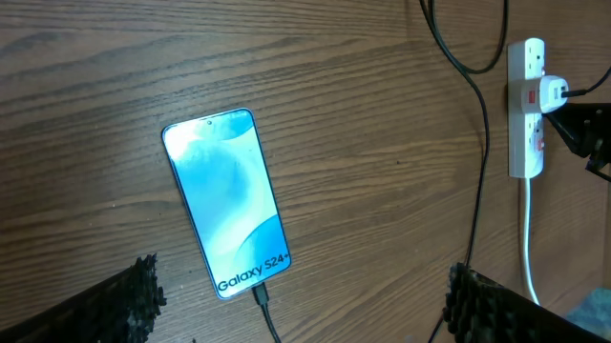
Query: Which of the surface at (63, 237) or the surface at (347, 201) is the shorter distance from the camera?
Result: The surface at (63, 237)
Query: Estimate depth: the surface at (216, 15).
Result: 254 mm
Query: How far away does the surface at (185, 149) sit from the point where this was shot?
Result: 245 mm
